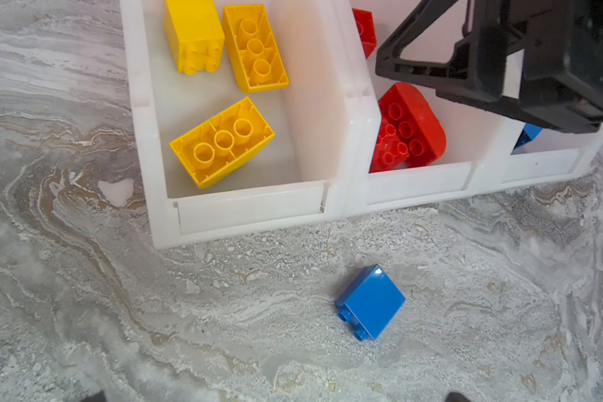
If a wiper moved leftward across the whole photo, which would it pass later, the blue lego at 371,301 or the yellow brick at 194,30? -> the yellow brick
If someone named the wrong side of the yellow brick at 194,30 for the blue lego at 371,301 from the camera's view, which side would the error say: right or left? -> left
